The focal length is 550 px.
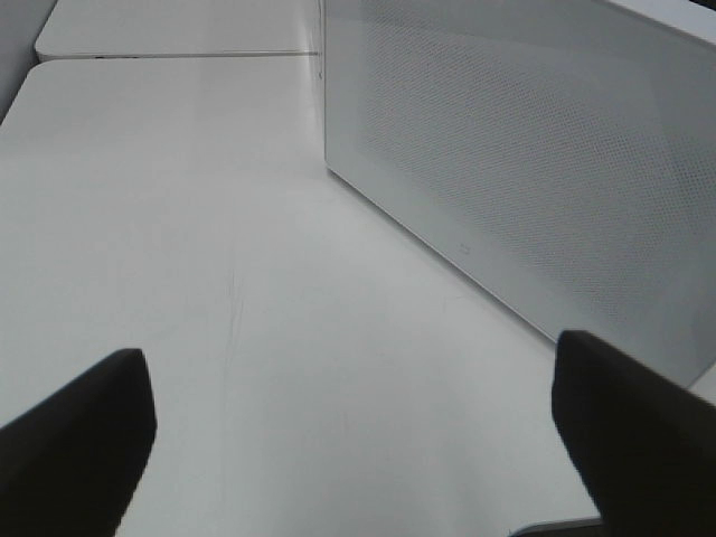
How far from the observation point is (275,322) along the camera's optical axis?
0.439 m

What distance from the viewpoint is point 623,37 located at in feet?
0.876

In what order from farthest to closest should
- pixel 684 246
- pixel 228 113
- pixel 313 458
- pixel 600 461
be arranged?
1. pixel 228 113
2. pixel 313 458
3. pixel 684 246
4. pixel 600 461

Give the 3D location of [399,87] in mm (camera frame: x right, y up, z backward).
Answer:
(32, 115, -407)

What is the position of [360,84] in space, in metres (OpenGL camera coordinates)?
(0.004, 0.128, -0.443)

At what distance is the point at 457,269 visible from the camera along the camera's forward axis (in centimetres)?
47.8

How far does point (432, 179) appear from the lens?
1.416ft

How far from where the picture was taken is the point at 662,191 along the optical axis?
0.290 metres

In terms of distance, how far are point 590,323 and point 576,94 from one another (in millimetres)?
160

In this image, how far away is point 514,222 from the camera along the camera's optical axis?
1.265 feet

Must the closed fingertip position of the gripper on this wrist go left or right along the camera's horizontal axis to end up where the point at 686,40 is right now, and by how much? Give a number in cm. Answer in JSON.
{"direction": "right", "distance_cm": 14.7}

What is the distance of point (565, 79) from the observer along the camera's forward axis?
0.990 ft

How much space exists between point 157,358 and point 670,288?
34.8cm

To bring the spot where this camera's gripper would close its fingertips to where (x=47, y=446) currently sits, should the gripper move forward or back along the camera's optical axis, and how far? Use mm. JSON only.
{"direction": "back", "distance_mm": 38}

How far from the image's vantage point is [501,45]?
0.322m

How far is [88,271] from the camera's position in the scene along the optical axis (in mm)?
470

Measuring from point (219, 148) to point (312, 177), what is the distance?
0.357 feet

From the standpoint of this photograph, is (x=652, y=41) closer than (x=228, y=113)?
Yes

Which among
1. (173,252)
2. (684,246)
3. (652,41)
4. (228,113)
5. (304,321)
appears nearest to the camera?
(652,41)

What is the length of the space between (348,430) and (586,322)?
179mm

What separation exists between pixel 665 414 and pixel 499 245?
1.093 feet

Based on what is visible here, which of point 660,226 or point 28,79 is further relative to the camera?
point 28,79

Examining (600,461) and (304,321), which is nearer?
(600,461)

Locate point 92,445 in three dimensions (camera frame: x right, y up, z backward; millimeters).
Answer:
(-45, -35, -95)

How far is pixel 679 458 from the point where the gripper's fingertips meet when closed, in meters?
0.062

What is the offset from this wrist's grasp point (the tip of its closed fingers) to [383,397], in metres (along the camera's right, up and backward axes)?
(0.020, -0.079, -0.278)

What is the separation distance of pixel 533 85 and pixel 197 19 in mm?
584
